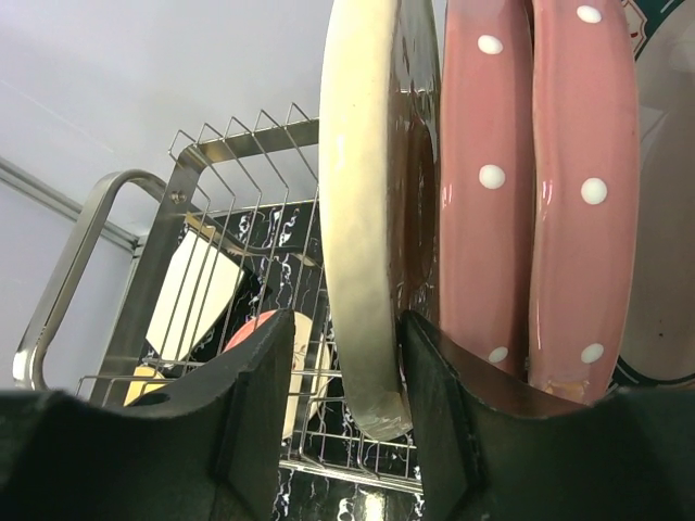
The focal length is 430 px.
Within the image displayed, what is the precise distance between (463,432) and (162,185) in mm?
369

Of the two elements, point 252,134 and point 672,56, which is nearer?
point 672,56

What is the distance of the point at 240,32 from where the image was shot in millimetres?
508

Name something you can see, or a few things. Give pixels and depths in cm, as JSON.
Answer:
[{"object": "cream plate", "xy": [364, 217], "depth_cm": 10.3}]

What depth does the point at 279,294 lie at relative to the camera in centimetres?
74.6

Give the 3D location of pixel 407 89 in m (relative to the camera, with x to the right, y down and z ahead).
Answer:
(0.017, -0.052, 0.126)

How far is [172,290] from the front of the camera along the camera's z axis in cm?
81.7

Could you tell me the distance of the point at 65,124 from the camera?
0.669 m

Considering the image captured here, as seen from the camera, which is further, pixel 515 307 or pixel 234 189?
pixel 234 189

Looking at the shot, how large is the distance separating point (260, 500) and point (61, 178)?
36.24 inches

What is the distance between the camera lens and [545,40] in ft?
0.353

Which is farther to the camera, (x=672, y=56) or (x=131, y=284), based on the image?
(x=131, y=284)

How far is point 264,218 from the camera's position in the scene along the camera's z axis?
2.769 feet

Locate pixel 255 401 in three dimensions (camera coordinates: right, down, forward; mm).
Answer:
(-21, 30, 92)

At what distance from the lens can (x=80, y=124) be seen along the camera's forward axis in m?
0.667

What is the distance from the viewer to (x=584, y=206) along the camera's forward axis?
102 millimetres

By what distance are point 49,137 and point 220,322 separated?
0.421 m
